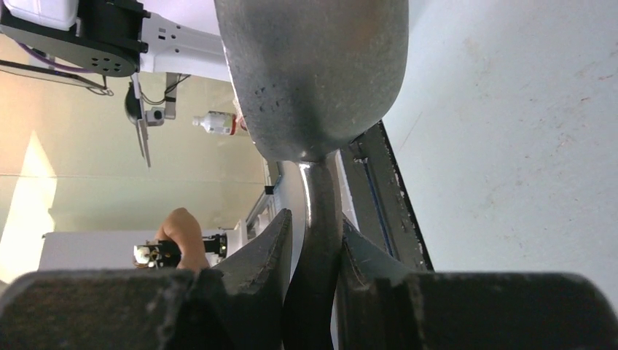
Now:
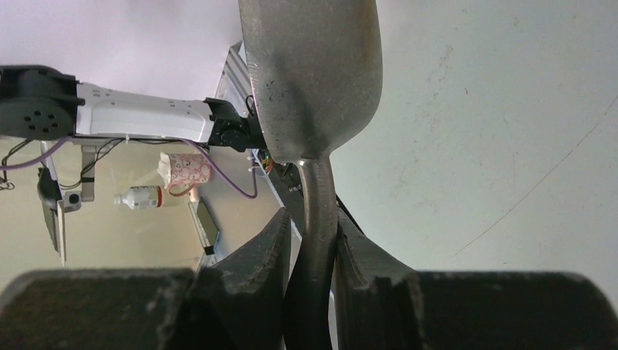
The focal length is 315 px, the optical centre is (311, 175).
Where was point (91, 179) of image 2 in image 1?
[173, 99]
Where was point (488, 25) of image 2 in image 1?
out of view
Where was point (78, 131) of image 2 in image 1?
[142, 70]
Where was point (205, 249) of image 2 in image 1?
[266, 187]
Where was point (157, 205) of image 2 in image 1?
[230, 133]
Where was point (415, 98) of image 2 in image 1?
[546, 96]
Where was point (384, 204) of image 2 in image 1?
[458, 219]
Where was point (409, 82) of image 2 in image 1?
[545, 69]
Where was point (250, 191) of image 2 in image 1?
hidden
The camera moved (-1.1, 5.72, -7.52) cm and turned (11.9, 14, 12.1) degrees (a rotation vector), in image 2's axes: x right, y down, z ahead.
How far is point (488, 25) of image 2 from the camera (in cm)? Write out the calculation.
In image 1: out of view, so can't triangulate
Depth ≈ 33.5 cm
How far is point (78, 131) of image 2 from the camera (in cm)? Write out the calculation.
In image 1: (142, 70)
Lens distortion: small
With the camera's turn undone = (142, 70) rotated by (-11.9, -14, -12.1) degrees = (20, 177)
Parallax in x = 20 - 78 = -58 px
Pixels from centre = 20 - 311 = -291 px
Depth = (focal length · move right - pixels from centre · move ahead) / parallax = (315 · (-1.1) - (-291) · (-7.52)) / (-58) = (-346.5 - 2188.32) / (-58) = -2534.82 / (-58) = 43.7 cm
